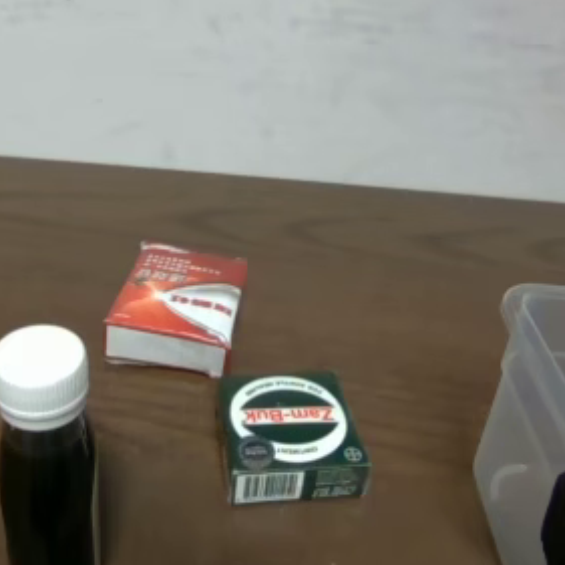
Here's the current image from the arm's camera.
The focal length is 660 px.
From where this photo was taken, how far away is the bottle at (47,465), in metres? 0.208 m
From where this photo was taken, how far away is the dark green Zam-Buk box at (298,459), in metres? 0.290 m
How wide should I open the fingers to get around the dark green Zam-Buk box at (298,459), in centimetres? 6.2 cm
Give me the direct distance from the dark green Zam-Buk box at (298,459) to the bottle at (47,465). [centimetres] 12.4 cm
